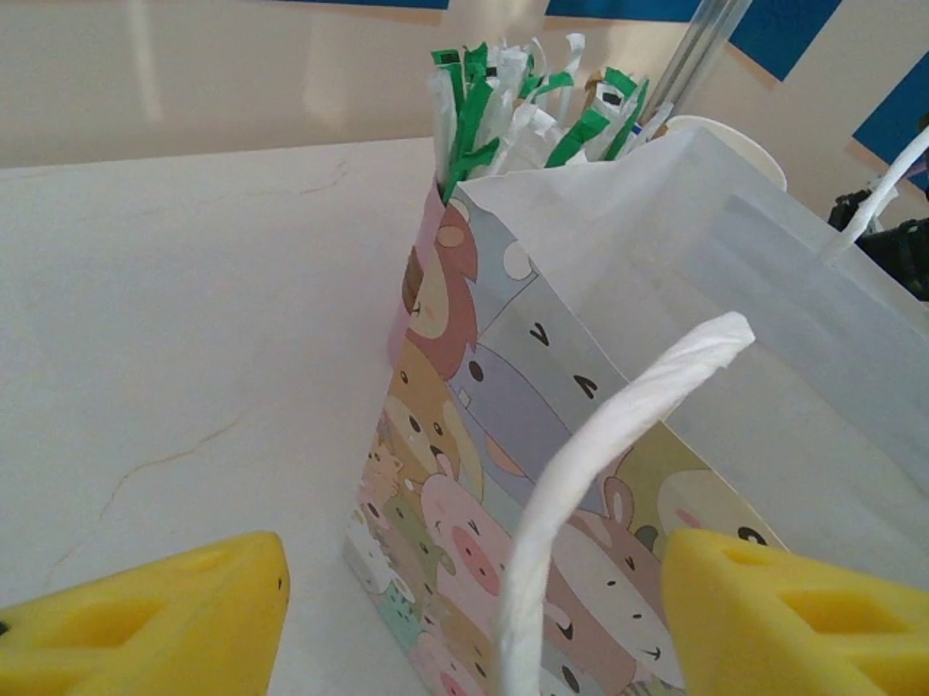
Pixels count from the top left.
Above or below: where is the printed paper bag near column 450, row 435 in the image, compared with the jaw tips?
above
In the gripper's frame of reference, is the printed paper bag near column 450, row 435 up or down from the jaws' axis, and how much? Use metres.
down 0.030 metres
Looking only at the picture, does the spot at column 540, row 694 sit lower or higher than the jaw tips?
lower
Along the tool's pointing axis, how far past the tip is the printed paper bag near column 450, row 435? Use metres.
0.080 metres
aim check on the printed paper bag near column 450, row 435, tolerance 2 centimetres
no
